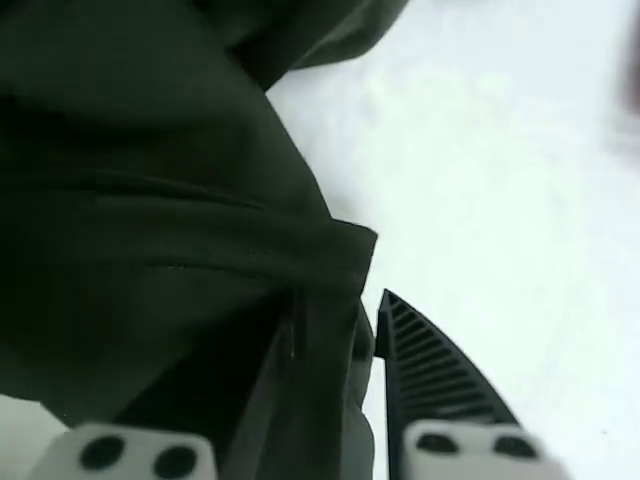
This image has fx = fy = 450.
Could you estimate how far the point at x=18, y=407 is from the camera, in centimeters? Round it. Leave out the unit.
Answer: 15
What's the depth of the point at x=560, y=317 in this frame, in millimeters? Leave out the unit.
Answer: 140
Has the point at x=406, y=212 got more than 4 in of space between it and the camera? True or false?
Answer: True
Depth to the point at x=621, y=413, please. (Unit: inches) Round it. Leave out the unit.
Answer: 6
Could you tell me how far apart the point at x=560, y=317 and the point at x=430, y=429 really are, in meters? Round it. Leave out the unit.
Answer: 0.08
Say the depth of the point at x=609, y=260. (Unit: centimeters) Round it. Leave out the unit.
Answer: 13
